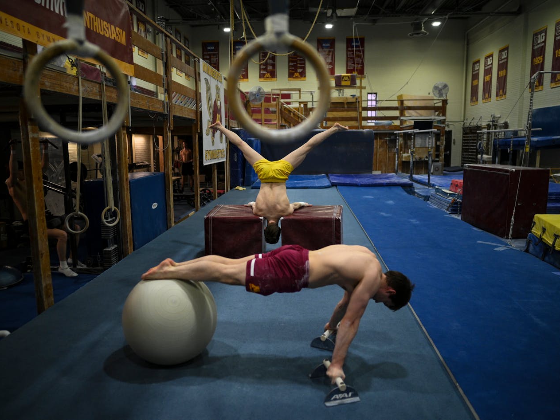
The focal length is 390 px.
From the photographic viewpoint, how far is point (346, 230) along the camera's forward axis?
5870 millimetres

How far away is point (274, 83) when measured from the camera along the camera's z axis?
58.6 ft

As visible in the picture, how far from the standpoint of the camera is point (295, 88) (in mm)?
15798

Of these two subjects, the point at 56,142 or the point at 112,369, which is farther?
the point at 56,142

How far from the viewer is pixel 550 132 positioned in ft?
39.5

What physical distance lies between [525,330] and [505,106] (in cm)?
1437

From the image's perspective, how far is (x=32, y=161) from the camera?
311 centimetres

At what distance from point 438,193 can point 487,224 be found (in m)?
3.04

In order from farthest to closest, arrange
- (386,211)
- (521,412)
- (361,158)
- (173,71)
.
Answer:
1. (173,71)
2. (361,158)
3. (386,211)
4. (521,412)

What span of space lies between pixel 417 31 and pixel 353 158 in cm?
598

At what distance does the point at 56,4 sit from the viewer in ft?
10.3

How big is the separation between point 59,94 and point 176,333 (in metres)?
2.75

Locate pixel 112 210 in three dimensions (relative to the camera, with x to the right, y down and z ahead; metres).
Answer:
(-1.74, 0.00, 4.01)

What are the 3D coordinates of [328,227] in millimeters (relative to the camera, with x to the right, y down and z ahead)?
(531, 195, 4294)

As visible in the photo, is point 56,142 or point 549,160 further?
point 549,160

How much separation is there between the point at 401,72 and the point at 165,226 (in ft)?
49.9

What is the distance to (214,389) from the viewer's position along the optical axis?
222 centimetres

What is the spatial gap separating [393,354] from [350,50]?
1749 cm

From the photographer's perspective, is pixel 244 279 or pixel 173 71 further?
pixel 173 71

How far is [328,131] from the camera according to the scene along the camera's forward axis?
4.06 m

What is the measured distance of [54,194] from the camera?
7.00 metres

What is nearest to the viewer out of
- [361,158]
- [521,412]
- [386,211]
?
[521,412]

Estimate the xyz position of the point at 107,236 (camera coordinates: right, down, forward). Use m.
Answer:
(-2.10, 0.32, 4.68)
